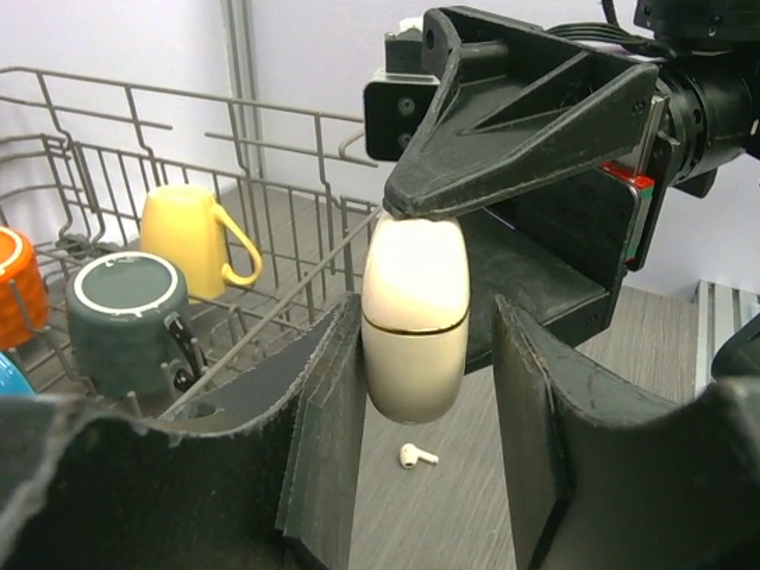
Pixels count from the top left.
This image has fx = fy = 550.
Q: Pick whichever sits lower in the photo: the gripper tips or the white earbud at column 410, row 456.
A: The white earbud at column 410, row 456.
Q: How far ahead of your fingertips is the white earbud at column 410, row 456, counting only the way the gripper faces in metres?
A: 0.072 metres.
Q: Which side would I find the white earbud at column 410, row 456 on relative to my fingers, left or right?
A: Left.
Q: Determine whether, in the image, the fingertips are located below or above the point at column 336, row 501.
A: Above.
